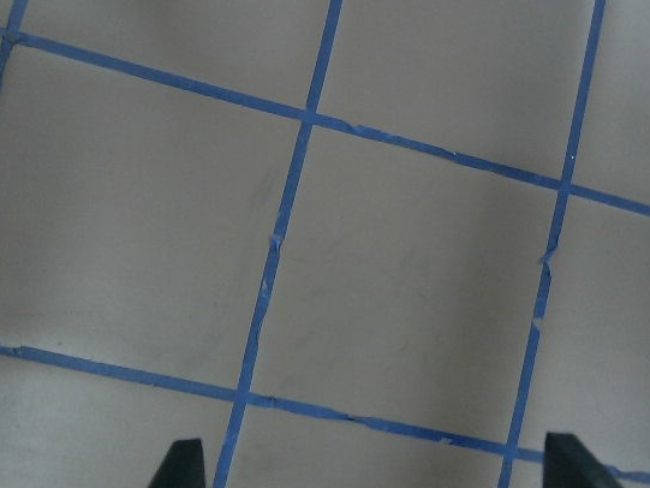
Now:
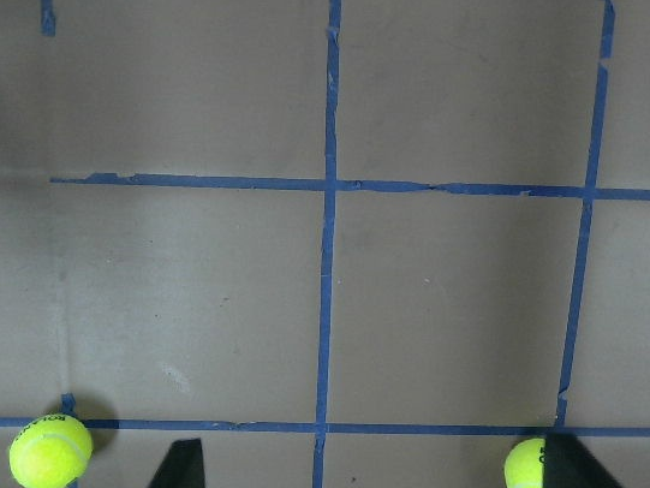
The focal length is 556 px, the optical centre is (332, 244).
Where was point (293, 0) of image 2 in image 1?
[243, 201]
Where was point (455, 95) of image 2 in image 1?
[389, 326]
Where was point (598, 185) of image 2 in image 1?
[520, 445]
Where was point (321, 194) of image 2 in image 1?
[229, 404]
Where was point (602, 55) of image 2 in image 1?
[536, 315]
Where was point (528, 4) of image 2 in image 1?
[472, 252]
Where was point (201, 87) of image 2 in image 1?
[123, 266]
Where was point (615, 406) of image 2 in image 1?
out of view
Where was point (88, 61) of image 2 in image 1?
[4, 215]
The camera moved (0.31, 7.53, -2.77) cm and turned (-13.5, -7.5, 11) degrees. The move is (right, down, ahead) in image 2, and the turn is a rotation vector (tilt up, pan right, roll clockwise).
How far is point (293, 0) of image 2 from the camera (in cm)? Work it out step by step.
Match in image 1: (243, 201)
Lens distortion: small
Corrected for the turn = (243, 201) rotated by (13.5, 7.5, -11) degrees = (295, 78)
Shift in y = 78 - 0 = 78 px
Pixels from centre = 78 - 244 = -166 px
Depth = (focal length · move down - pixels from centre · move ahead) / shift = (556 · 7.53 - (-166) · (-2.77)) / 78 = (4186.68 - 459.82) / 78 = 3726.86 / 78 = 47.8 cm
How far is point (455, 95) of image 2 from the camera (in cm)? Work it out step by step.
Match in image 1: (389, 326)
Lens distortion: small
Corrected for the turn = (389, 326) rotated by (13.5, 7.5, -11) degrees = (466, 176)
Shift in y = 176 - 95 = 81 px
Pixels from centre = 176 - 244 = -68 px
Depth = (focal length · move down - pixels from centre · move ahead) / shift = (556 · 7.53 - (-68) · (-2.77)) / 81 = (4186.68 - 188.36) / 81 = 3998.32 / 81 = 49.4 cm
